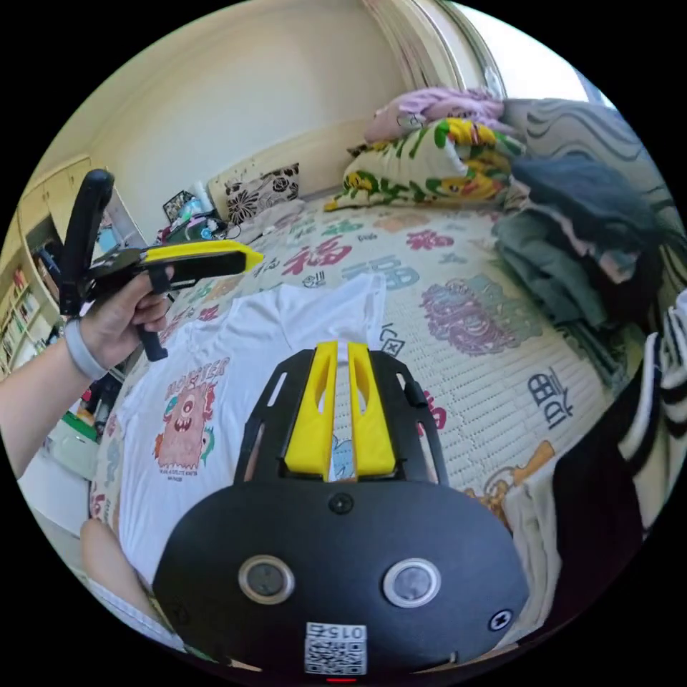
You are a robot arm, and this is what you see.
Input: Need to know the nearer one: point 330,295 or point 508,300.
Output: point 508,300
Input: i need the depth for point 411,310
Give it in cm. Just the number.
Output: 30.6
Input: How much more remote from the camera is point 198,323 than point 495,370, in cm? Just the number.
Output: 30.8
